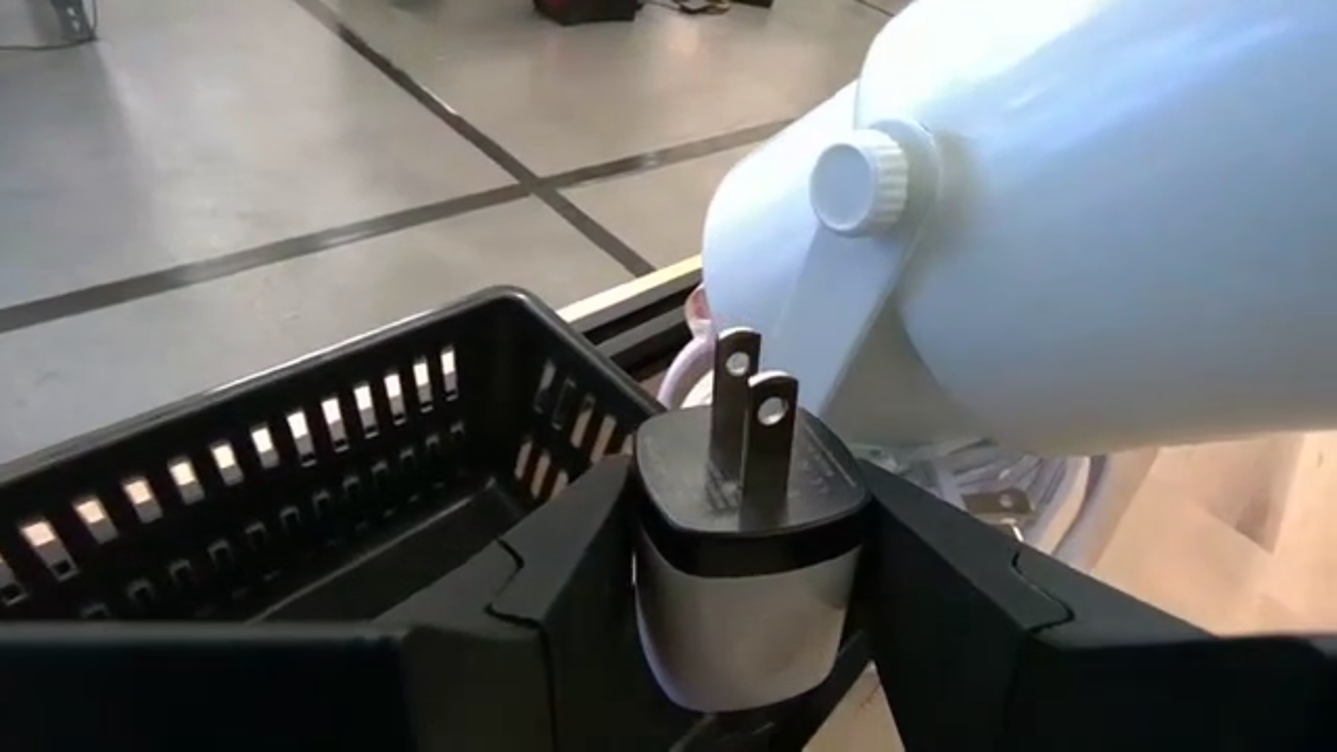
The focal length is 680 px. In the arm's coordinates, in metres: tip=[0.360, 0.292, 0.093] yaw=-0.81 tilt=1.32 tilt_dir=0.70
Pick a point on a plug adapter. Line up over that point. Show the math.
Plug adapter: at (755, 494)
Going straight down, the gripper lands at: (735, 499)
Gap right in the image: about -0.002 m
Gap up in the image: about -0.014 m
Image right, in the arm's axes = (cos(yaw), sin(yaw)) = (cos(-0.81), sin(-0.81)) = (0.689, -0.724)
Image up, in the arm's axes = (-sin(yaw), cos(yaw)) = (0.724, 0.689)
Move = gap right * image right + gap up * image up = -0.002 * (0.689, -0.724) + (-0.014) * (0.724, 0.689) = (-0.012, -0.008) m
Goal = tip + move = (0.360, 0.292) + (-0.012, -0.008) = (0.348, 0.284) m
Length of the move = sqrt((-0.012)^2 + (-0.008)^2) = 0.014 m
Already lined up (within 0.02 m)? 0.014 < 0.02, so yes
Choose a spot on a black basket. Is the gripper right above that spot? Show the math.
Black basket: at (498, 393)
Going straight down, the gripper lands at: (735, 499)
Gap right in the image: about -0.048 m
Gap up in the image: about 0.064 m
Image right, in the arm's axes = (cos(yaw), sin(yaw)) = (cos(-0.81), sin(-0.81)) = (0.689, -0.724)
Image up, in the arm's axes = (-sin(yaw), cos(yaw)) = (0.724, 0.689)
Move = gap right * image right + gap up * image up = -0.048 * (0.689, -0.724) + 0.064 * (0.724, 0.689) = (0.013, 0.079) m
Goal = tip + move = (0.360, 0.292) + (0.013, 0.079) = (0.373, 0.371) m
Length of the move = sqrt(0.013^2 + 0.079^2) = 0.080 m
Lined up (within 0.02 m)? 0.080 >= 0.02, so no
